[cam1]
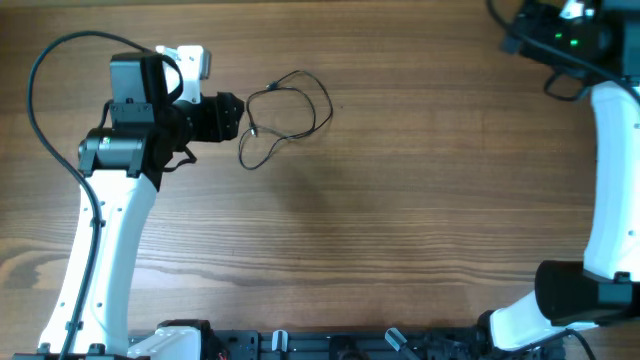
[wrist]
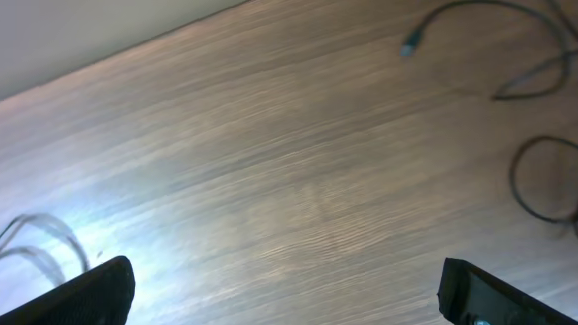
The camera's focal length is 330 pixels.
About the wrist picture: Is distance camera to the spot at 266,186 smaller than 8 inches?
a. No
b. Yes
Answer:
a
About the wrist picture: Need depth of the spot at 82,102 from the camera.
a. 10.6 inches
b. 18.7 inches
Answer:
b
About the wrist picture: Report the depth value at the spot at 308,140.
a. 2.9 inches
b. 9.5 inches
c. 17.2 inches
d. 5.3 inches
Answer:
c
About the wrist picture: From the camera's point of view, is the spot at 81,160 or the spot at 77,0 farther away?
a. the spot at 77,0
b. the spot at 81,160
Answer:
b
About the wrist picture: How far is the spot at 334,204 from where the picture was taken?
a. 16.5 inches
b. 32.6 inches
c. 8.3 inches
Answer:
a
